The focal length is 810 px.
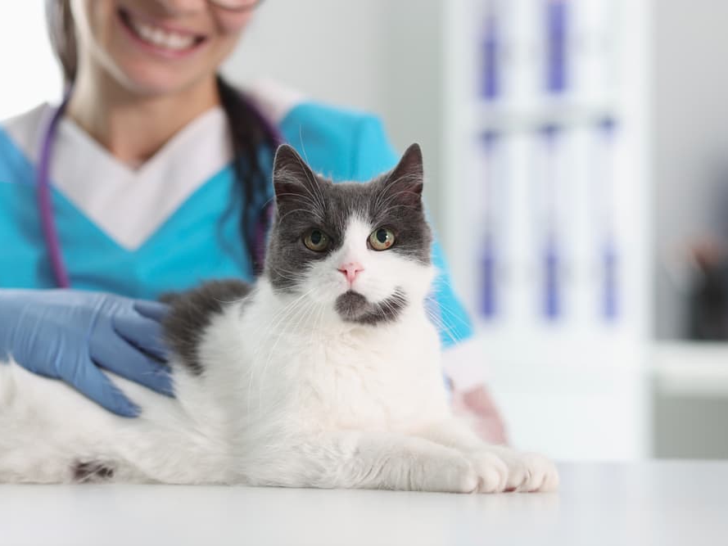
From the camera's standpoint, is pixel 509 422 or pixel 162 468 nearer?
pixel 162 468

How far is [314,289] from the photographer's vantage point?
0.87 metres

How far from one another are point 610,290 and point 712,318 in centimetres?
41

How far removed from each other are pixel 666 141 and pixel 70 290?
8.62 feet

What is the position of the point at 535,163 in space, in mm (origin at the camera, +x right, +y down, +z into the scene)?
(642, -412, 3031)

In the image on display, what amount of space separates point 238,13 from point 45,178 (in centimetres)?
46

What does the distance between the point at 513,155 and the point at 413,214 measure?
2.24 metres

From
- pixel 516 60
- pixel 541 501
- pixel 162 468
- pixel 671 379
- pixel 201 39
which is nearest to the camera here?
pixel 541 501

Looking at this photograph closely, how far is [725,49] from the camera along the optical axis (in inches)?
125

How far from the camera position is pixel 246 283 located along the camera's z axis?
44.8 inches

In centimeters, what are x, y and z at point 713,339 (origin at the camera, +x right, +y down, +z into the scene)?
(127, 24, 294)

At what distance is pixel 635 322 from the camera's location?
9.14ft

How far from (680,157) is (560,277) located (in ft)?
2.43

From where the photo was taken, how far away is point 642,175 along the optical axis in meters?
2.77

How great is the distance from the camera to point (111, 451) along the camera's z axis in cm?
97

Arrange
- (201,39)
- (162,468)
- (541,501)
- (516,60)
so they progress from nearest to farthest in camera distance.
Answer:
(541,501)
(162,468)
(201,39)
(516,60)

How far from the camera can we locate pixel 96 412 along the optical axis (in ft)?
3.30

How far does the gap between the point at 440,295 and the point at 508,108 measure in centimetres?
210

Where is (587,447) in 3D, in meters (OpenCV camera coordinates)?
(0.77, 0.60, 2.79)

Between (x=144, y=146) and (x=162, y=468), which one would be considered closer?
(x=162, y=468)

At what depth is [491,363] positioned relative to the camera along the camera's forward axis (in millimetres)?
3088

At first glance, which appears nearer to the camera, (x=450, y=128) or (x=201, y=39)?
(x=201, y=39)

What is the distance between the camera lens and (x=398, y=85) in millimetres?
3914
